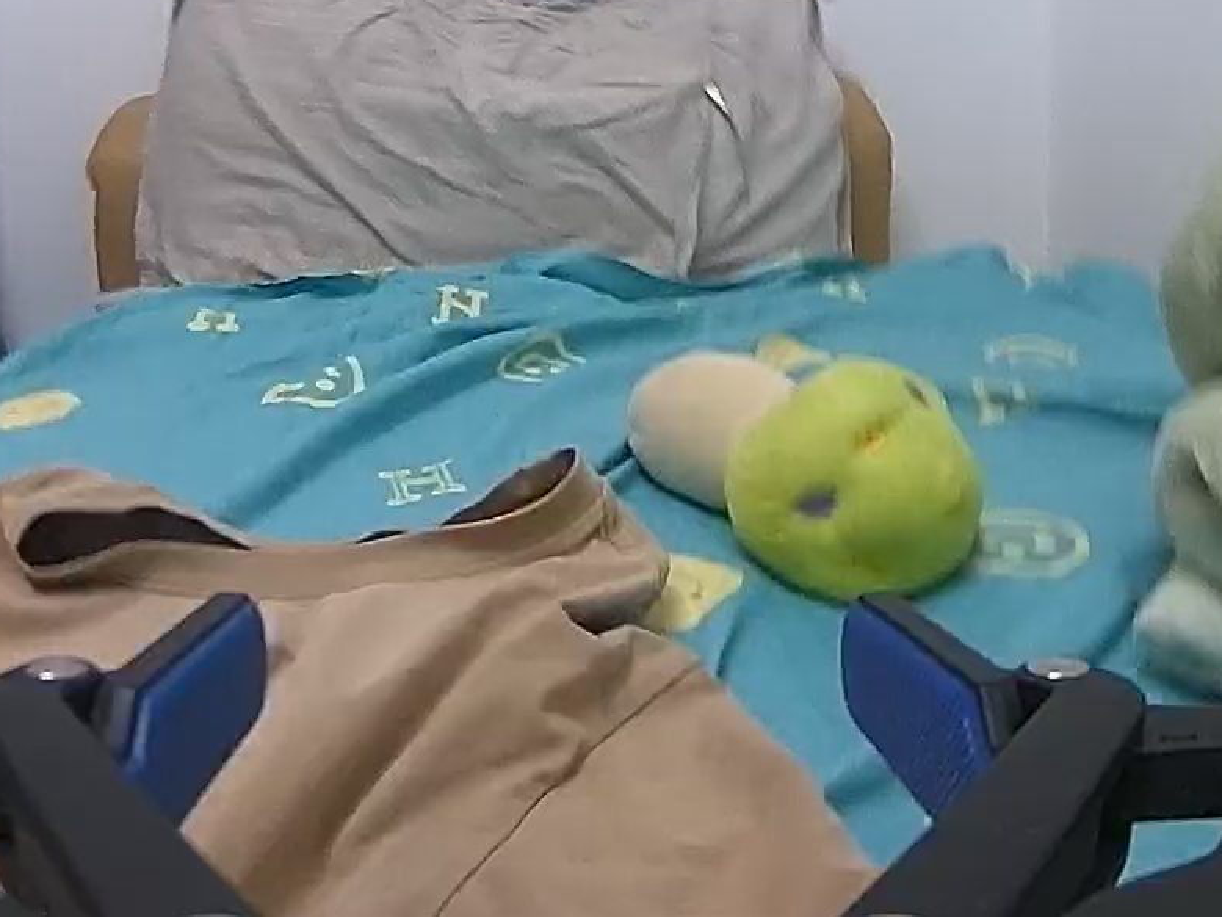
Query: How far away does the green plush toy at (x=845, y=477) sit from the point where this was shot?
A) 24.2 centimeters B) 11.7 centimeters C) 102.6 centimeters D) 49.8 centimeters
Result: D
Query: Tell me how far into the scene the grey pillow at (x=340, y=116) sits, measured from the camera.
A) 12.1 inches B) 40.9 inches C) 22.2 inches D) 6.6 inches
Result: B
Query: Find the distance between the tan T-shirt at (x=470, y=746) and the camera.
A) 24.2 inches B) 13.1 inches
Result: B
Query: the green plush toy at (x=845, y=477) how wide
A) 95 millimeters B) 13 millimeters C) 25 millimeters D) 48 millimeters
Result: A
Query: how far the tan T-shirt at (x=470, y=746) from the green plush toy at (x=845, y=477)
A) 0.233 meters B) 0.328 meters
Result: A
